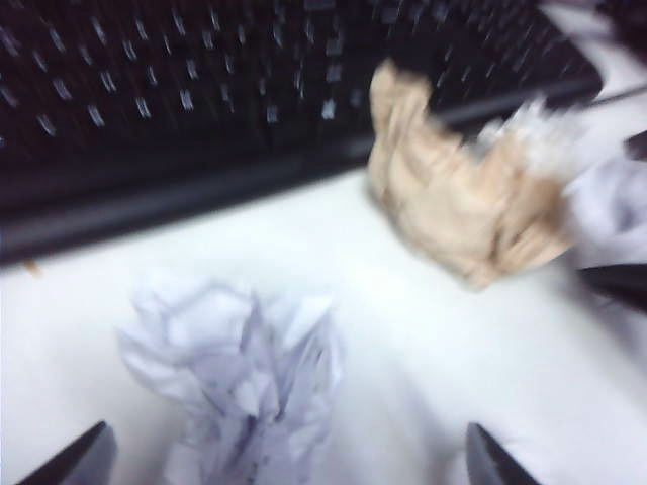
From where this photo was taken, how far away is the tan ball at <455, 202>? No need to be exact.
~19 centimeters
From where this photo was taken, how far away is the spot at pixel <185, 107>? No need to be exact.
~21 centimeters
From where this photo was taken, how far away is the keyboard at <203, 101>? No need to be exact.
~22 centimeters
From where this photo was taken, how far away is the spot at pixel <149, 107>? No need to be exact.
~21 centimeters
From where this photo was taken, how far away is the spot at pixel <74, 118>? No need to be exact.
~20 centimeters
From where this photo was taken, how far away is the spot at pixel <443, 141>? No need to be exact.
~19 centimeters
how far away is the keyboard at <203, 101> from the tan ball at <455, 202>
No need to be exact.
~13 centimeters
How far from the spot at pixel <74, 118> is the spot at pixel <149, 107>? No need to be exact.
~3 centimeters
